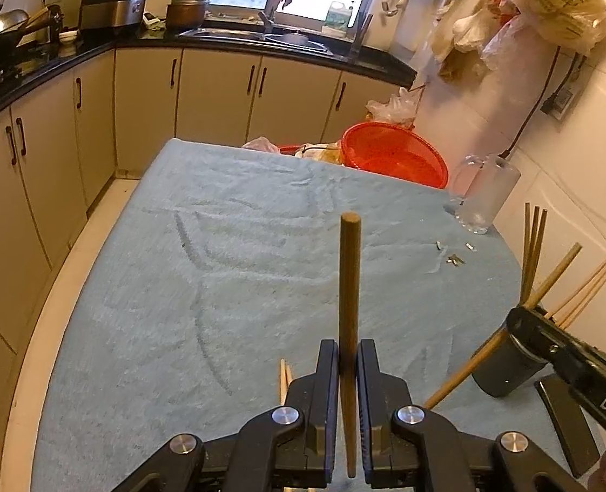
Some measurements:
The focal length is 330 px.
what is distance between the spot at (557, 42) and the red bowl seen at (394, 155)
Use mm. About 668 millimetres apart.
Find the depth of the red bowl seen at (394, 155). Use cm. Roughly 107.4 centimetres.
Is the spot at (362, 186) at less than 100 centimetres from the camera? Yes.
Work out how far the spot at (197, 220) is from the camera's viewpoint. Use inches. Around 17.6 inches.
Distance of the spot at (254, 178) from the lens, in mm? 557 millimetres.
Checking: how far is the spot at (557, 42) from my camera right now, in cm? It's about 46.9 centimetres away.
